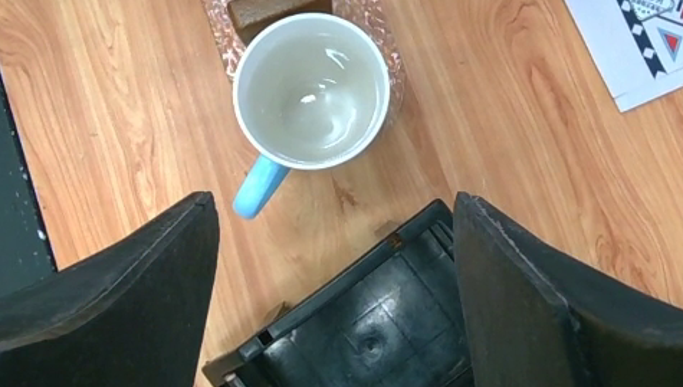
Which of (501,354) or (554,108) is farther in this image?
(554,108)

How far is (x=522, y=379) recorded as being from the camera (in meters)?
0.095

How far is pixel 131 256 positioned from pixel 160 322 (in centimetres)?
1.2

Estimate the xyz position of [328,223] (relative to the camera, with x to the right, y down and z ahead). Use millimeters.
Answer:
(-9, 20, 427)

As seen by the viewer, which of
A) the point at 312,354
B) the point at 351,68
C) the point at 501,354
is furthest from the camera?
the point at 312,354

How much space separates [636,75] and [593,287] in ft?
1.259

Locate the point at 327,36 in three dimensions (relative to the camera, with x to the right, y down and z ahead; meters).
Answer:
(-0.008, -0.085, 0.330)

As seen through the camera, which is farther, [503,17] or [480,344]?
[503,17]

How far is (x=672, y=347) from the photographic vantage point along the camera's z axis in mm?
55

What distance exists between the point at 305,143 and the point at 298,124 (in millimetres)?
20

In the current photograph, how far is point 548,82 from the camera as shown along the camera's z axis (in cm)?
42.5

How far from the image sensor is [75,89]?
42.9cm

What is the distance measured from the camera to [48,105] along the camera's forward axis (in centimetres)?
42.9

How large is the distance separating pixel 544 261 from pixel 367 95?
0.812 ft

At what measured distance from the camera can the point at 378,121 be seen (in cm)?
31.9

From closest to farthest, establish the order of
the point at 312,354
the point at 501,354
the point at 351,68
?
the point at 501,354, the point at 351,68, the point at 312,354

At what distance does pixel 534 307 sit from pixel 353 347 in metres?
0.345

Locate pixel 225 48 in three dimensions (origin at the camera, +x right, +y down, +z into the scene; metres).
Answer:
(-0.081, -0.101, 0.423)

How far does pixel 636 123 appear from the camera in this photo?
424 millimetres

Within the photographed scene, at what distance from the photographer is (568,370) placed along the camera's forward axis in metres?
0.076

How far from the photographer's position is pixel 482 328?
119mm

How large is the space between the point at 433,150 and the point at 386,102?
0.381 ft
